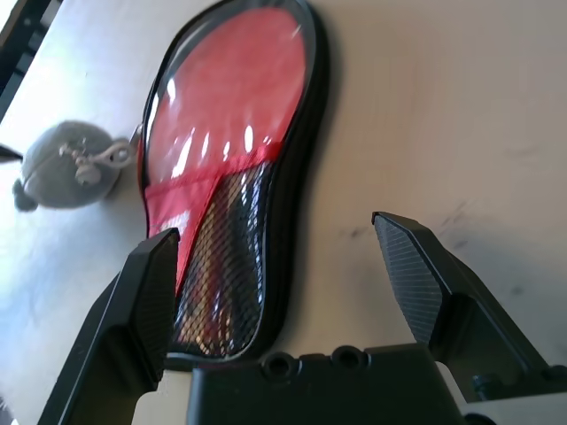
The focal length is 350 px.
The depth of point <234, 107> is 9.7 inches.
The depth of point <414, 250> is 3.9 inches.
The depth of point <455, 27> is 7.5 inches.
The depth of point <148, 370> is 3.5 inches.
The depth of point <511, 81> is 6.5 inches.
